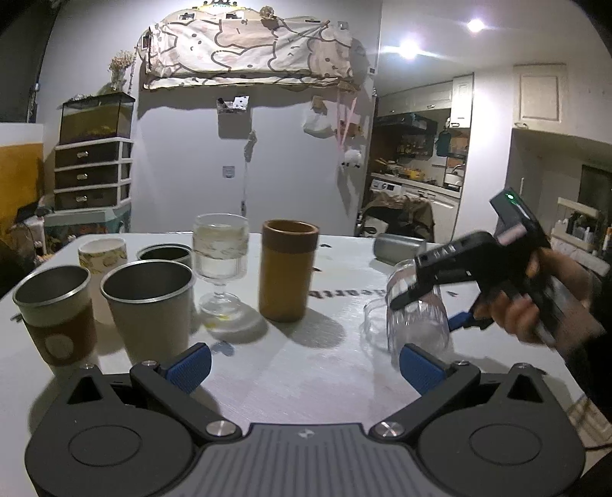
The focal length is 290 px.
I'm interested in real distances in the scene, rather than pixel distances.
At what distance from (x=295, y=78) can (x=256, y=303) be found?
112.3 cm

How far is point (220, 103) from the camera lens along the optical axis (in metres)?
1.03

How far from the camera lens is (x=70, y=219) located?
0.81 m

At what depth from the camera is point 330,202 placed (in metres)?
1.36

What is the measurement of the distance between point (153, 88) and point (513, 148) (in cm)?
211.7

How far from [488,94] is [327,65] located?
136.4cm

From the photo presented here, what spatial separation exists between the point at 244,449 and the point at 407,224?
5.088 feet

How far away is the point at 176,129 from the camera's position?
3.435 ft

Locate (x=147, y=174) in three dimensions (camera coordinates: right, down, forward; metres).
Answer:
(-0.717, -0.475, 1.096)

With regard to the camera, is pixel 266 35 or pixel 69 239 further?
pixel 266 35

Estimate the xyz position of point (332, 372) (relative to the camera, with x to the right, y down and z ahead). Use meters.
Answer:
(0.028, 0.098, 0.290)

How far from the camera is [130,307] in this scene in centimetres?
18.0

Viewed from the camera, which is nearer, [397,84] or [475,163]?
[475,163]

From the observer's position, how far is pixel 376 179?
10.513ft

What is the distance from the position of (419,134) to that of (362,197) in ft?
7.55

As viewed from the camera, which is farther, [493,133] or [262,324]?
[493,133]

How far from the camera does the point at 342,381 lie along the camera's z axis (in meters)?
0.28

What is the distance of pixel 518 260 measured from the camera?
0.744ft

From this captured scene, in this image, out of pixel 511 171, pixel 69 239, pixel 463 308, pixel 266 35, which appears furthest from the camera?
pixel 511 171

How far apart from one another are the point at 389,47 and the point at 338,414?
94.37 inches

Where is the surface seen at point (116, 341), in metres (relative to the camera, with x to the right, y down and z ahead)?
(-0.221, 0.073, 0.276)

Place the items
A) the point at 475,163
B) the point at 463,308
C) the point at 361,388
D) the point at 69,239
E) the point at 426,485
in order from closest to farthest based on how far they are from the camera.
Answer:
the point at 426,485 < the point at 361,388 < the point at 463,308 < the point at 69,239 < the point at 475,163

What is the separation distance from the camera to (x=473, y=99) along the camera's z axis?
1.61 meters
